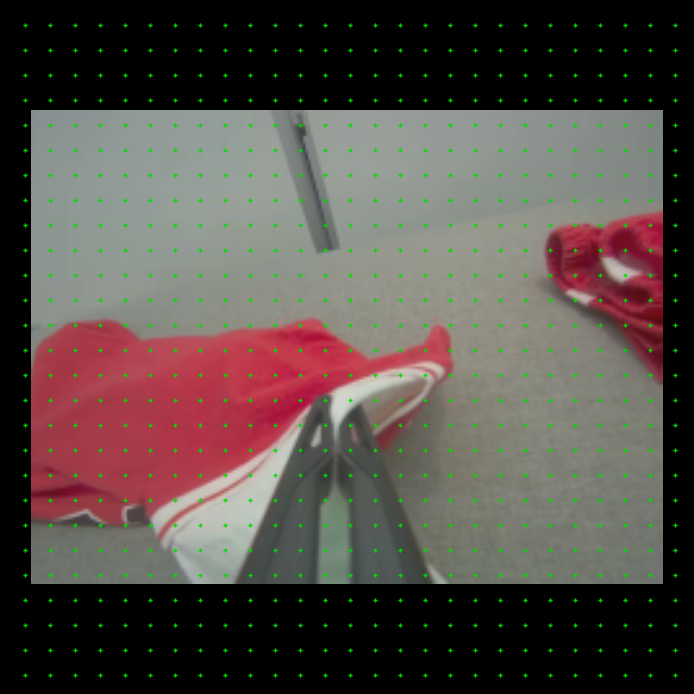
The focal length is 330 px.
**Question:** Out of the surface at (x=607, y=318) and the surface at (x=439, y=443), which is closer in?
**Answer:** the surface at (x=439, y=443)

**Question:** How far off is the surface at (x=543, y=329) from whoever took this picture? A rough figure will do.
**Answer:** 23 centimetres

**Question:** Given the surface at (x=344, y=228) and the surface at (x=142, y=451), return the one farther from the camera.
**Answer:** the surface at (x=344, y=228)

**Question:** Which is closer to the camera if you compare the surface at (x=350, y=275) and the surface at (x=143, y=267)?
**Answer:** the surface at (x=350, y=275)

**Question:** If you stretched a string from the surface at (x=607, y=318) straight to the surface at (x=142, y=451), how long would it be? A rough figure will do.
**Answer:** 31 centimetres

